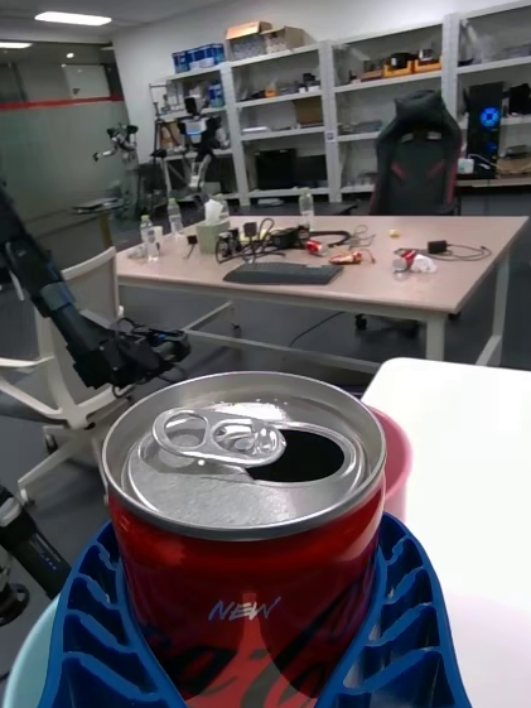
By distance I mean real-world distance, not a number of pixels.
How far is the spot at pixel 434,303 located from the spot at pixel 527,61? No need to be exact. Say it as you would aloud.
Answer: Seventeen feet
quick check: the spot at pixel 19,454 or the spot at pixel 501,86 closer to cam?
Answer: The spot at pixel 19,454
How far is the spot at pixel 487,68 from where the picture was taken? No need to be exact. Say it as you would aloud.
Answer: Eighteen feet
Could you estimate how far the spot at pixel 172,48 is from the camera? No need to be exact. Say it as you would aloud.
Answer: Twenty-three feet
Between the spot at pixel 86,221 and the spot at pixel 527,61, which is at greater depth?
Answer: The spot at pixel 86,221
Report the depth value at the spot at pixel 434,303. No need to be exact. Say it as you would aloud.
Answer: Five feet
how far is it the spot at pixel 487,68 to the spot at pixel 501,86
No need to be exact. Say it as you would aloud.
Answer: Nine feet
